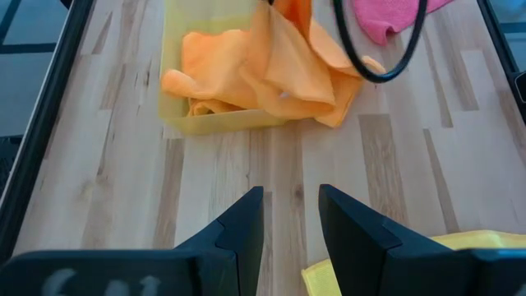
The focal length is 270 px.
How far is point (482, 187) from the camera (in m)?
0.350
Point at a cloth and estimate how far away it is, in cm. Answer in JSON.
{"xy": [274, 68], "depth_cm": 31.0}
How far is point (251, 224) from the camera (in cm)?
7.3
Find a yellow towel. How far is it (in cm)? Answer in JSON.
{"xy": [318, 275], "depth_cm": 32.0}
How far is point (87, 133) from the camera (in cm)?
42.1
